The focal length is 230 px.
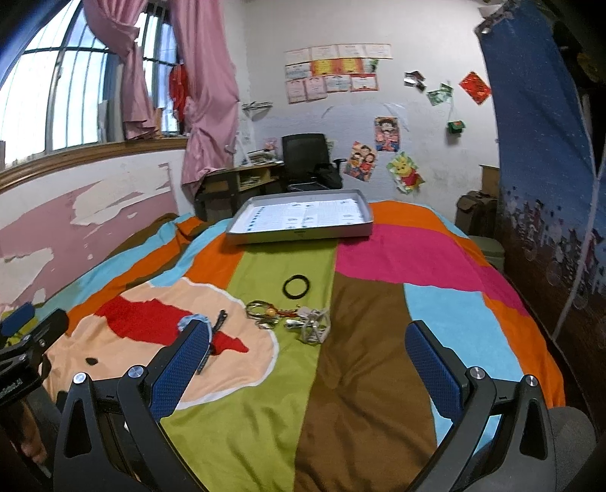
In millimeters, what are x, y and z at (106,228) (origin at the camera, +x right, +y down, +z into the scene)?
(-935, -125, 798)

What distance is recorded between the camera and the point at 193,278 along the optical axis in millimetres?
474

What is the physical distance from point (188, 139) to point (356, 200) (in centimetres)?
133.5

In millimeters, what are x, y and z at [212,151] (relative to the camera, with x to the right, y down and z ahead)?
(-711, -799, 1568)

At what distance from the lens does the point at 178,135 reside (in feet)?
4.198

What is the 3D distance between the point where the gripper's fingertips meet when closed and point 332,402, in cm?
16.7

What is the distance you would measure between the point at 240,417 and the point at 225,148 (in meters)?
1.906

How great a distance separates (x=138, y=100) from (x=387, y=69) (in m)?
2.213

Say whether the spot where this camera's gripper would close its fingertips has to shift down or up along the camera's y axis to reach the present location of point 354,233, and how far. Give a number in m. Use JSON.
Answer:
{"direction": "up", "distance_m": 0.083}

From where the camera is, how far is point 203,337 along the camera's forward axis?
0.098m

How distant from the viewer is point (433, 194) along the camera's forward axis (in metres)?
2.084

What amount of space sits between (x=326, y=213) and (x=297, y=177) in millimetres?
1494

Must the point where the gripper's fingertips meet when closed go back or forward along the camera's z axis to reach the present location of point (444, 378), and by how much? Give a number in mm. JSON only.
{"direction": "back", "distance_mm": 66}

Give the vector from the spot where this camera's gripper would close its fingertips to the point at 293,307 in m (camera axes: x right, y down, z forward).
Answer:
(-0.021, 0.060, 0.289)

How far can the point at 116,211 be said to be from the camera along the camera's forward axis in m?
0.853

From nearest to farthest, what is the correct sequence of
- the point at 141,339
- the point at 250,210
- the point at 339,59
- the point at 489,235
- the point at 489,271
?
the point at 141,339 → the point at 489,271 → the point at 250,210 → the point at 489,235 → the point at 339,59

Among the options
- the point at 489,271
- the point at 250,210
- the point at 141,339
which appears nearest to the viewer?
the point at 141,339

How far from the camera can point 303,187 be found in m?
1.837

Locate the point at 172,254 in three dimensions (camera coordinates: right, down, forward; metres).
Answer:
(-0.556, -0.003, 0.865)

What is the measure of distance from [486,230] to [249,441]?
5.068ft

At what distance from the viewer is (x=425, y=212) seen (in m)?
0.588

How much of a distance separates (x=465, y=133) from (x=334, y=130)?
141.1 centimetres

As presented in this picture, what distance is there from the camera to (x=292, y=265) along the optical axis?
1.624 feet

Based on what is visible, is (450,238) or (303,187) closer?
(450,238)

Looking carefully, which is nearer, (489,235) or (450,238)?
(450,238)

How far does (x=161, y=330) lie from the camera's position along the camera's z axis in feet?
1.113

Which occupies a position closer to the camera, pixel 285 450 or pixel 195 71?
pixel 285 450
